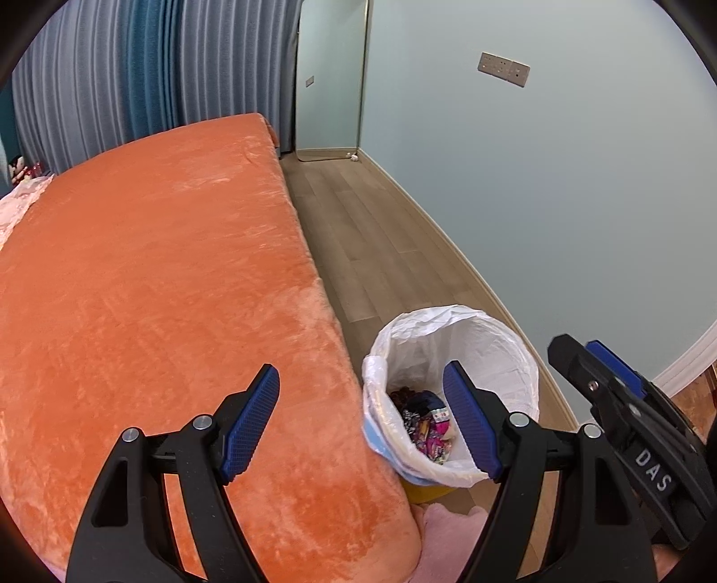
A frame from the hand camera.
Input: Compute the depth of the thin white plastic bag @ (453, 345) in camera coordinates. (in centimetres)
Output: 44.4 centimetres
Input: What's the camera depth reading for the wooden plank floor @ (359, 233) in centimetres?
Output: 135.5 centimetres
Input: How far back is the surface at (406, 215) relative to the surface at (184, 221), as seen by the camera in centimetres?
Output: 100.8 centimetres
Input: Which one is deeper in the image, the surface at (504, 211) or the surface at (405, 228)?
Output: the surface at (405, 228)
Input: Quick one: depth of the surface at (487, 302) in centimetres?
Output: 112.5 centimetres
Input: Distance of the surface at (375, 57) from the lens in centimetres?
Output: 140.1 centimetres
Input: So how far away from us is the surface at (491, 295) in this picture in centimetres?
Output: 110.6 centimetres
